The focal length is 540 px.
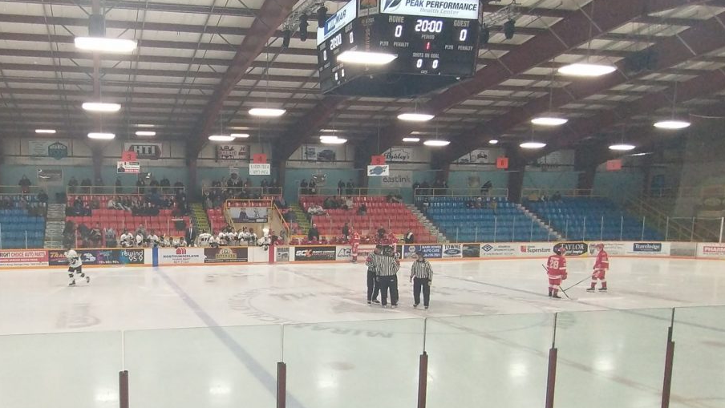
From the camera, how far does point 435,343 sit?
502 cm

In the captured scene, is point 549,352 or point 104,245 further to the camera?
point 104,245

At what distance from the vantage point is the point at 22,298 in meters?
13.1

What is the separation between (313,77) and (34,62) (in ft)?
32.0

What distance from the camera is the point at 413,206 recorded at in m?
31.5

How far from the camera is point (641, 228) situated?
1190 inches

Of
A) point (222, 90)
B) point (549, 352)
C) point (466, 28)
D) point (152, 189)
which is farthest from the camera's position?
point (152, 189)

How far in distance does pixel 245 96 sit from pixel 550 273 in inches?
591

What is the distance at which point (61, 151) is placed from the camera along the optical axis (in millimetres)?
28415

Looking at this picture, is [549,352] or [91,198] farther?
[91,198]

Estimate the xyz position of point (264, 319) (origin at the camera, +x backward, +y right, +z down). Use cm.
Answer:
(-1099, -201, 236)

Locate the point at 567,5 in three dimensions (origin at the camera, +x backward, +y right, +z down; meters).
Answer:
(-15.32, 5.84, -5.68)

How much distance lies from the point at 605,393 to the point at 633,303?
29.9ft

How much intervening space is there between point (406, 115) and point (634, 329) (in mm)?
11476

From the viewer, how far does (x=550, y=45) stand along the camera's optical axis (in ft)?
54.5

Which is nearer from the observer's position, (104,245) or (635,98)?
(104,245)

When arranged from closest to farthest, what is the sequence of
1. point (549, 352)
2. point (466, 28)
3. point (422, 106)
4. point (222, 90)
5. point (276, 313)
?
point (549, 352) → point (466, 28) → point (276, 313) → point (222, 90) → point (422, 106)

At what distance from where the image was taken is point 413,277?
1261 centimetres

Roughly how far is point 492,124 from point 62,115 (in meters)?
21.3

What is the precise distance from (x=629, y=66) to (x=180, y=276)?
16736 mm

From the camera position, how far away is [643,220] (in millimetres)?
30113

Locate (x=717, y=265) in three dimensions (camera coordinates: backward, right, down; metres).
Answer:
(-23.00, 15.05, 2.61)

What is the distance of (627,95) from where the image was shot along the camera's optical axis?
83.8ft
